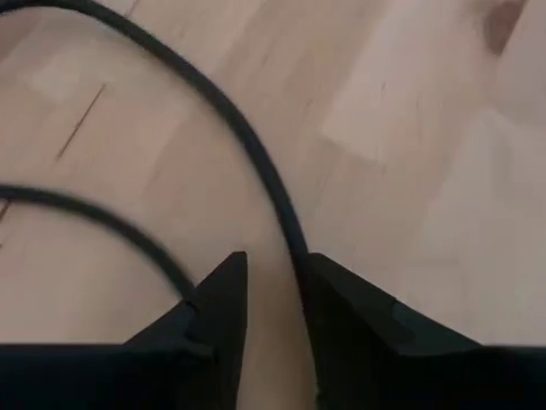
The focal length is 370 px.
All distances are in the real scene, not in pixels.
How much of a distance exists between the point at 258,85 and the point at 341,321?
104 mm

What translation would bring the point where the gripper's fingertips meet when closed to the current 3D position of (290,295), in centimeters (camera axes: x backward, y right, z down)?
(-1.9, 0.4, 1.1)

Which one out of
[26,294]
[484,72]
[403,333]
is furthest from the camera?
[484,72]

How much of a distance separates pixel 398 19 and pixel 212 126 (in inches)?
3.58

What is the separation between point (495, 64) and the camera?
0.154 m

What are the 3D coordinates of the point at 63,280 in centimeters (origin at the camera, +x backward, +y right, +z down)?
(-12.7, -7.6, 2.7)

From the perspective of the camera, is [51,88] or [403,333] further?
[51,88]

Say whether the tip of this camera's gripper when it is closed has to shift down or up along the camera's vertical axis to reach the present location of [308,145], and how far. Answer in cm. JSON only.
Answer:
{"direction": "up", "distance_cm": 4.3}

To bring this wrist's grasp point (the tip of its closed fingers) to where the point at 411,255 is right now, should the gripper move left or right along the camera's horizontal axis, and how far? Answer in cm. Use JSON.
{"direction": "right", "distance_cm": 4.7}

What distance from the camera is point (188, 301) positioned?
0.073 meters

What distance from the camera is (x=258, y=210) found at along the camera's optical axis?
0.136 metres

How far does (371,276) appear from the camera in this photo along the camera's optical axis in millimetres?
131

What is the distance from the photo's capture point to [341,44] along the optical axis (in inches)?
6.09

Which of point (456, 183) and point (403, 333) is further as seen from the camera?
point (456, 183)

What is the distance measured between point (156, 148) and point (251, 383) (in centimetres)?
9.2

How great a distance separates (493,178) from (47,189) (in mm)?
168

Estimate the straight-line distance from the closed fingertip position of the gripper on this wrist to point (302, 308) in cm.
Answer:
2.5

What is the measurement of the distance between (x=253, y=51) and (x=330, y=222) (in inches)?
3.05

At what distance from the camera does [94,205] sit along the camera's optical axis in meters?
0.134

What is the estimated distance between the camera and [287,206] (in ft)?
0.440

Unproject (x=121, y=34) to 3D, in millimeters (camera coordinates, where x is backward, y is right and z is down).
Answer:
(-153, -65, -73)

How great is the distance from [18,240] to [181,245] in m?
0.062

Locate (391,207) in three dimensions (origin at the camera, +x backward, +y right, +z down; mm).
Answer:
(-138, 43, 1)

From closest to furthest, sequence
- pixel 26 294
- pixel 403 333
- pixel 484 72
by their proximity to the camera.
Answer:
pixel 403 333 → pixel 26 294 → pixel 484 72

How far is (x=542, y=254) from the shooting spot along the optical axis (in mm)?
135

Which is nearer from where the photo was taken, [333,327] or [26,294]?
[333,327]

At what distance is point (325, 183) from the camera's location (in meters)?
0.139
